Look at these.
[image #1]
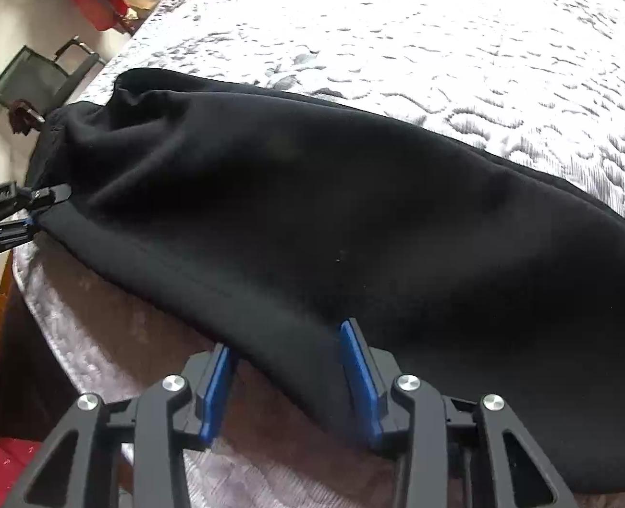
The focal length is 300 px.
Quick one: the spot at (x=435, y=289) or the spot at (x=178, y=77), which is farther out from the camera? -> spot at (x=178, y=77)
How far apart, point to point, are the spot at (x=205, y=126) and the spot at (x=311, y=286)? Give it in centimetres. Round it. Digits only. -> 12
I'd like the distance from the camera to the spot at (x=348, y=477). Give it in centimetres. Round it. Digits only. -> 10
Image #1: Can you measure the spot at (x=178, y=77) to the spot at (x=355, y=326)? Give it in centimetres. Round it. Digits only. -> 26
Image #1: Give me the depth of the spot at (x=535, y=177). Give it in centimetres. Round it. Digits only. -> 12
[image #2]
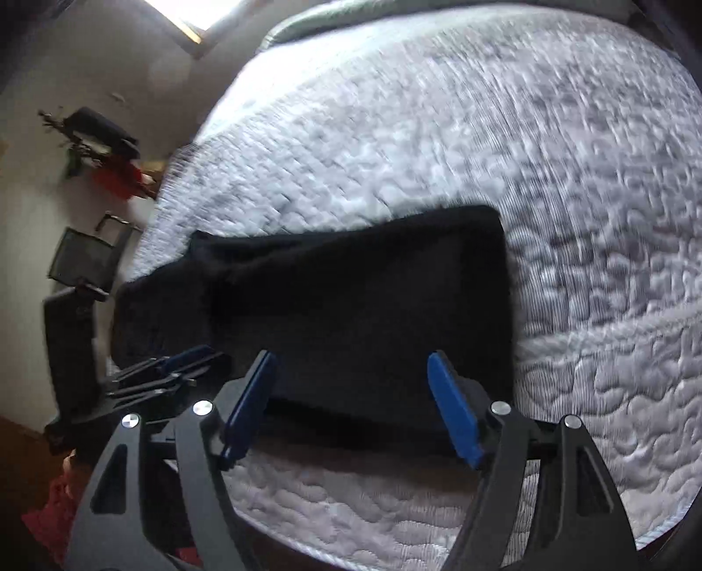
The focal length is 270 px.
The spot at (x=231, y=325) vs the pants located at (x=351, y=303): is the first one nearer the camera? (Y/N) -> N
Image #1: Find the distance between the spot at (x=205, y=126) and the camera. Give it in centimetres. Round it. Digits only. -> 17
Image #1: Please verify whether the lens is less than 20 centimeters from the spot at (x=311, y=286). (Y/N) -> Y
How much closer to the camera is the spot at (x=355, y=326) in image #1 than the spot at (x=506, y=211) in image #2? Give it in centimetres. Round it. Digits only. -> 5
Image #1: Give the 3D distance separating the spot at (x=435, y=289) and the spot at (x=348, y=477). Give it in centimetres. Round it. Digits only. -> 9
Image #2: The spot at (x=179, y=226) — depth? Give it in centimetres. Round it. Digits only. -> 45
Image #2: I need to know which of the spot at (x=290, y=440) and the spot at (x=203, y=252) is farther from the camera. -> spot at (x=203, y=252)
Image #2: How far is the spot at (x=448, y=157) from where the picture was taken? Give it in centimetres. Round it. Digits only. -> 20
